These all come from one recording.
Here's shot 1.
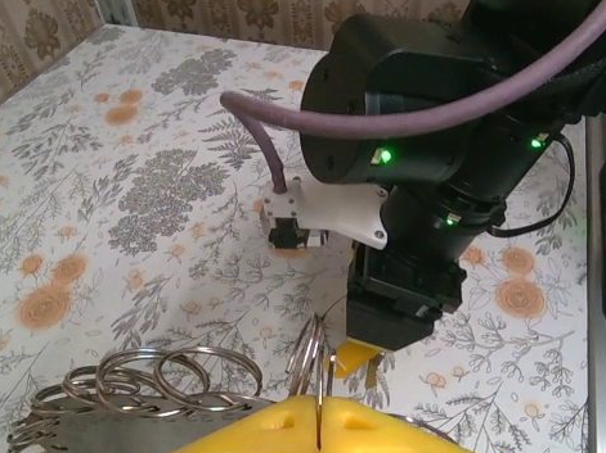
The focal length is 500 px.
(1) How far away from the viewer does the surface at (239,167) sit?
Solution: 54.3 centimetres
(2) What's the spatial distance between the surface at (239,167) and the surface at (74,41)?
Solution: 45.5 centimetres
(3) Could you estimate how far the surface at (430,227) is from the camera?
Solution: 26.1 centimetres
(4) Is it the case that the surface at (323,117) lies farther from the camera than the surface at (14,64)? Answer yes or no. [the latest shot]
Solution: No
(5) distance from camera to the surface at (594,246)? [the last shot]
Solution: 44.1 centimetres
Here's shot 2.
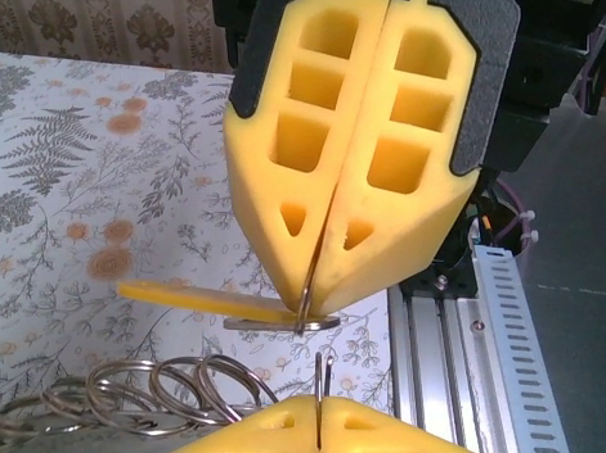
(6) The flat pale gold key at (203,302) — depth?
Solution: 10.8 centimetres
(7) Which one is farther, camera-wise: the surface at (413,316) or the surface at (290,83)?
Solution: The surface at (413,316)
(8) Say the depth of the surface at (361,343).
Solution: 42.0 centimetres
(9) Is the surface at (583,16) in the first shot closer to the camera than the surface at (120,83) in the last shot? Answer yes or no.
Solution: Yes
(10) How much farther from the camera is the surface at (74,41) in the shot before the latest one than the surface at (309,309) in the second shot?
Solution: 70.7 centimetres
